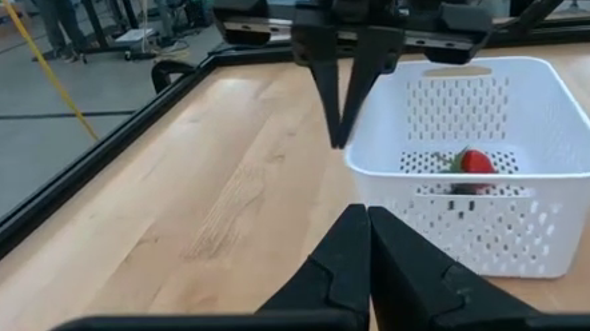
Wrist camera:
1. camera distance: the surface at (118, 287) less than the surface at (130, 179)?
yes
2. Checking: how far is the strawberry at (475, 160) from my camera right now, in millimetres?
About 327 millimeters from the camera.
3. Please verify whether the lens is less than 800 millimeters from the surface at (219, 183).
yes
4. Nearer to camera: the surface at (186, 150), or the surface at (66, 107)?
Closer: the surface at (186, 150)
